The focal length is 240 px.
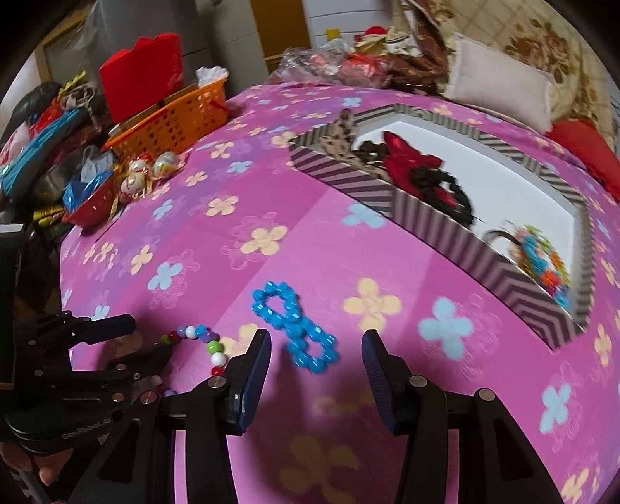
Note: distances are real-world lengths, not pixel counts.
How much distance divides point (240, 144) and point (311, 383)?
13.93 inches

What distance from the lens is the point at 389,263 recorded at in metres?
0.169

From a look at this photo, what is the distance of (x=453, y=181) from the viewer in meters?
0.181

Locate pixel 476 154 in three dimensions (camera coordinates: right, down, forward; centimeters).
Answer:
(22.7, -16.7, 24.2)

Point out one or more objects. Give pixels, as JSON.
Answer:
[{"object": "blue bead bracelet", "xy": [297, 328]}]

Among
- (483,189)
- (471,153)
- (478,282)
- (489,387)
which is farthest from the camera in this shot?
(471,153)

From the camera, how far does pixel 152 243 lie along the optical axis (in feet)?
0.776

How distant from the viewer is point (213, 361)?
0.457ft

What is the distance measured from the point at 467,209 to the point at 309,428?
0.676 ft

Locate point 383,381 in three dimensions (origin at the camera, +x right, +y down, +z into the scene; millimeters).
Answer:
(27, 40, 81)

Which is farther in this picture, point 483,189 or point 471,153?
point 471,153

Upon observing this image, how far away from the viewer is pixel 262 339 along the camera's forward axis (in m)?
0.108

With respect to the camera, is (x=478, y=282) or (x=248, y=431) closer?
(x=248, y=431)

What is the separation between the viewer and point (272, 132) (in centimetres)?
35.8

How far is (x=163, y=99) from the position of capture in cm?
32.9

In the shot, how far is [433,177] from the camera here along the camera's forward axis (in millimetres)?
175

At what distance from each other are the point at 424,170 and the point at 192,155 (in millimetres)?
388

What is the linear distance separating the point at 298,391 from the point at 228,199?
0.711 feet
